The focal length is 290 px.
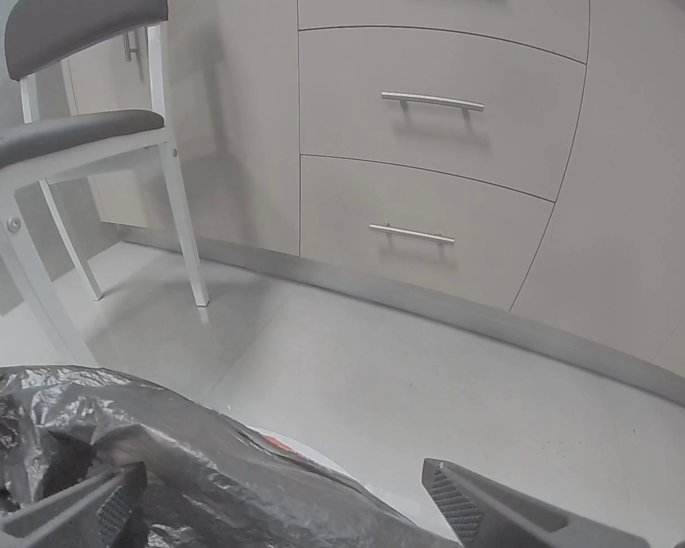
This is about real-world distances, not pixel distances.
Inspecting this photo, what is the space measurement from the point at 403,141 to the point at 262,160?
27.5 centimetres

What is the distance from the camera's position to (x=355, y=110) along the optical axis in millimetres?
476

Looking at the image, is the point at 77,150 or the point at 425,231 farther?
the point at 425,231

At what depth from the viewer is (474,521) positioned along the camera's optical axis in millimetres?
61

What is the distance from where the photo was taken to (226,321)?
1.996 ft

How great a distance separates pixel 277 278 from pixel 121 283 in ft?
1.531

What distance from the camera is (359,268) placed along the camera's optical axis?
2.045ft

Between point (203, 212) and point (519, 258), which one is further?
point (203, 212)

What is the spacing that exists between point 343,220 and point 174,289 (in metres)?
0.481

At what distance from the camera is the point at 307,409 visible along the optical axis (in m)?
0.446

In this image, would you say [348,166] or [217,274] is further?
[217,274]

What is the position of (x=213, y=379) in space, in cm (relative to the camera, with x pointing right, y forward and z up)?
(-23.0, 46.8, -19.0)

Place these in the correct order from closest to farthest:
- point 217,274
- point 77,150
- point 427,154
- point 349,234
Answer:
point 77,150, point 427,154, point 349,234, point 217,274

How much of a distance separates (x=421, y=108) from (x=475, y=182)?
14.4 cm

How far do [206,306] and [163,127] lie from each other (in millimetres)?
410

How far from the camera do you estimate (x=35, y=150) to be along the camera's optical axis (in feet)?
0.539

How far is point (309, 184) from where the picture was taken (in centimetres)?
56.7

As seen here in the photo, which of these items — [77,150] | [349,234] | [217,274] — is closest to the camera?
[77,150]

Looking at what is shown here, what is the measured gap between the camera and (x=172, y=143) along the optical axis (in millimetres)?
452

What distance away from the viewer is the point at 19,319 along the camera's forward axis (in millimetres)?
493

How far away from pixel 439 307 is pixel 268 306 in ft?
1.301

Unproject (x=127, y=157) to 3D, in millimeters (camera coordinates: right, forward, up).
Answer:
(-381, 434, 232)

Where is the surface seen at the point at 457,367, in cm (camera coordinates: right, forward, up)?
(23.9, 56.8, -18.1)
